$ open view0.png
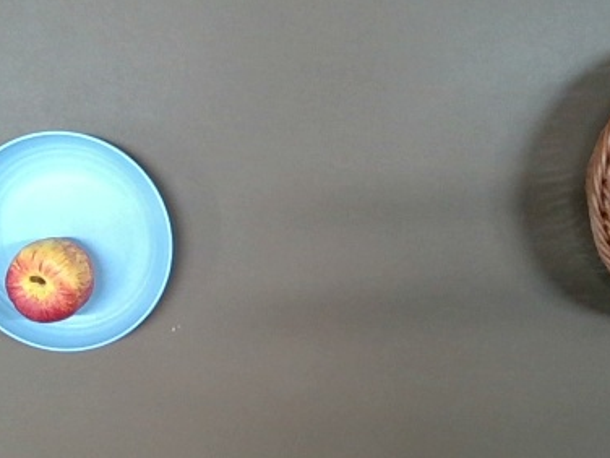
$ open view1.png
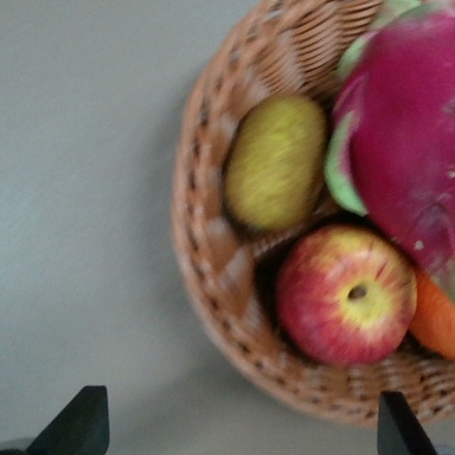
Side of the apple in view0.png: left.
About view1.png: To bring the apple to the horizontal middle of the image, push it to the left.
